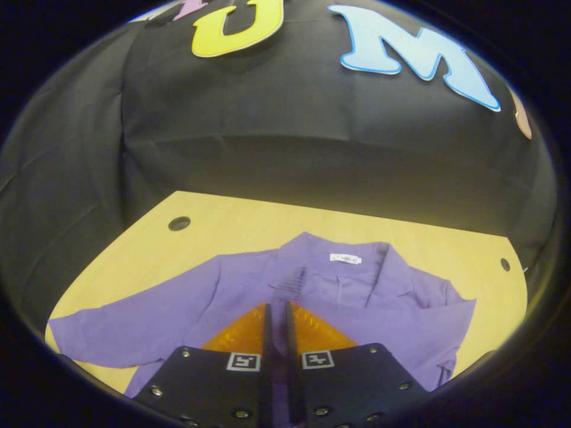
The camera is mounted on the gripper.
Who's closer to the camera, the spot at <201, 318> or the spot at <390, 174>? the spot at <201, 318>
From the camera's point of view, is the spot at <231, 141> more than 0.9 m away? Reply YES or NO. NO
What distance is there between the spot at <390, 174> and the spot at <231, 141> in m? 0.367 m
